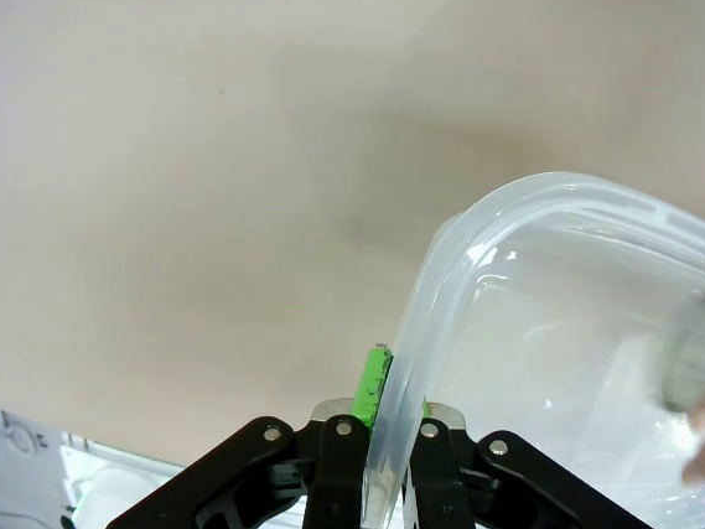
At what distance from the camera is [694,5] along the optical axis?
0.257 m

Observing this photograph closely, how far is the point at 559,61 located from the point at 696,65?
144 millimetres

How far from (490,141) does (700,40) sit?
0.231 m

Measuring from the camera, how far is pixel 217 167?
30.6 cm

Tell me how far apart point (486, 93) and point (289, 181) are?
0.152 meters

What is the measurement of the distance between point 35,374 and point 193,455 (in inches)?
7.21

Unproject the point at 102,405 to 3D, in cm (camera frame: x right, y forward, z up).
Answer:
(-24.1, 37.1, -13.5)

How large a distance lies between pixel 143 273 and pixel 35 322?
0.140 metres

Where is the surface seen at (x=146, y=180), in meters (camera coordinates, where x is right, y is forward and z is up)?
(-0.153, 0.307, 0.063)

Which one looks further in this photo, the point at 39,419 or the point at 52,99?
the point at 39,419

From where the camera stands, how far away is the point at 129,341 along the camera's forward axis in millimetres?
348

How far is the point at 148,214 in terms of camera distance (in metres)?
0.316

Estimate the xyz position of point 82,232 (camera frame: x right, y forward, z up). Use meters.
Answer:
(-0.219, 0.319, 0.026)

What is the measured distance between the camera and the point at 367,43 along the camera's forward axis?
0.280m

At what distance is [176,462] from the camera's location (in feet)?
1.287

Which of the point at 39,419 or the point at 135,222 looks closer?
the point at 135,222

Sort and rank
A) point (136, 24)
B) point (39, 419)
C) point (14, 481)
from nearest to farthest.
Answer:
point (136, 24) < point (39, 419) < point (14, 481)

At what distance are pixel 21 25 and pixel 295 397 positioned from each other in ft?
1.313

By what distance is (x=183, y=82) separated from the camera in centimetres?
28.6

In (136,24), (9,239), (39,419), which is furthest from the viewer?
(39,419)

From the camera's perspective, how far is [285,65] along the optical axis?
28.4 cm

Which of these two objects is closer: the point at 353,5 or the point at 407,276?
the point at 353,5

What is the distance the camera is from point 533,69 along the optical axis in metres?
0.284
